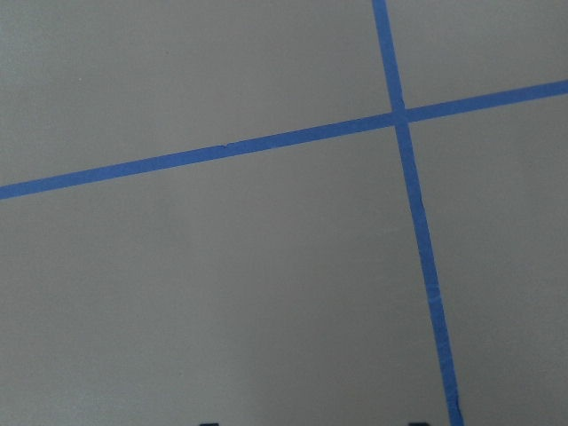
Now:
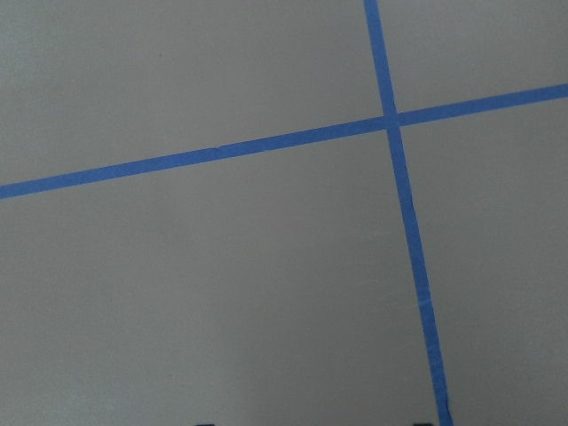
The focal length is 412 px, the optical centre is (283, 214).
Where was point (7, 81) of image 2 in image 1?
[14, 80]
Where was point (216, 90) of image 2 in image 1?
[224, 88]
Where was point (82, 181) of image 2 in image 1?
[89, 180]
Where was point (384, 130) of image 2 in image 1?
[393, 127]
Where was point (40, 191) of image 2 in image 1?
[47, 190]
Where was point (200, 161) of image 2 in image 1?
[207, 159]
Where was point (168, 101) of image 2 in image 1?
[175, 99]
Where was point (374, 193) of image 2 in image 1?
[382, 189]
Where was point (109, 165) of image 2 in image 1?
[116, 163]
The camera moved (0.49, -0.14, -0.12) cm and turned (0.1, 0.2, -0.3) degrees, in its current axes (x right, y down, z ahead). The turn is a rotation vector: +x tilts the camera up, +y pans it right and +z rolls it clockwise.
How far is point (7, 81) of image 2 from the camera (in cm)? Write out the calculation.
Same point in image 1: (14, 80)
Lens distortion: small
Corrected for the turn = (14, 80) rotated by (-0.1, -0.2, 0.3) degrees = (13, 79)
Disparity in x = 13 − 7 = 6 px, too small to triangulate
Estimated depth ≈ 32.6 cm
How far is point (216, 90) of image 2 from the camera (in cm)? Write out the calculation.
Same point in image 1: (224, 88)
Lens distortion: small
Corrected for the turn = (224, 88) rotated by (-0.1, -0.2, 0.3) degrees = (223, 88)
Disparity in x = 223 − 216 = 7 px, too small to triangulate
Estimated depth ≈ 31.9 cm
